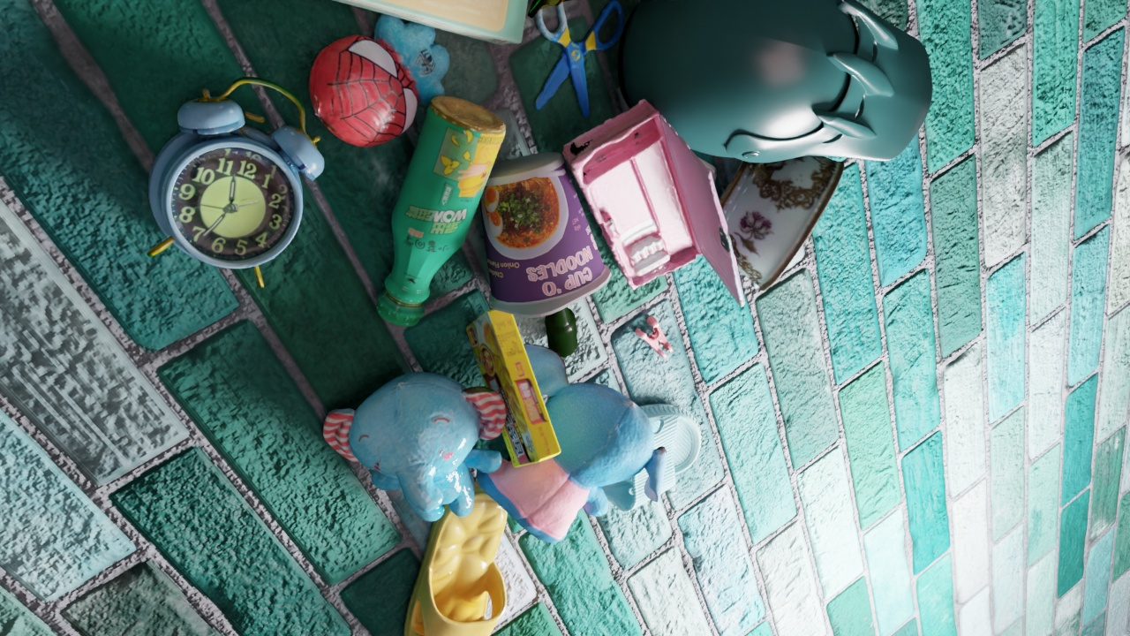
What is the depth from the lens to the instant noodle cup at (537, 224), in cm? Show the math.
Edges: (542, 152), (542, 316)
True span parallel to the image plane ≈ 15.3 cm
Span in pixels = 316 - 152 = 164 px
Focal length ≈ 810 px
Depth = focal length * true span / span in pixels = 810 * 15.3 / 164 = 75.6 cm
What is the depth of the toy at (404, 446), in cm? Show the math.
Edges: (323, 425), (505, 423)
True span parallel to the image plane ≈ 18.1 cm
Span in pixels = sqrt((505 - 323)^2 + (425 - 423)^2) = 182 px
Depth = focal length * true span / span in pixels = 810 * 18.1 / 182 = 80.6 cm
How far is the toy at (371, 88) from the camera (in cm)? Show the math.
Edges: (319, 118), (445, 48)
True span parallel to the image plane ≈ 11.9 cm
Span in pixels = sqrt((445 - 319)^2 + (118 - 48)^2) = 144 px
Depth = focal length * true span / span in pixels = 810 * 11.9 / 144 = 66.9 cm
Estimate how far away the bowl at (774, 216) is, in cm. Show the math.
Edges: (840, 162), (761, 290)
True span parallel to the image plane ≈ 16.4 cm
Span in pixels = sqrt((840 - 761)^2 + (290 - 162)^2) = 150 px
Depth = focal length * true span / span in pixels = 810 * 16.4 / 150 = 88.6 cm
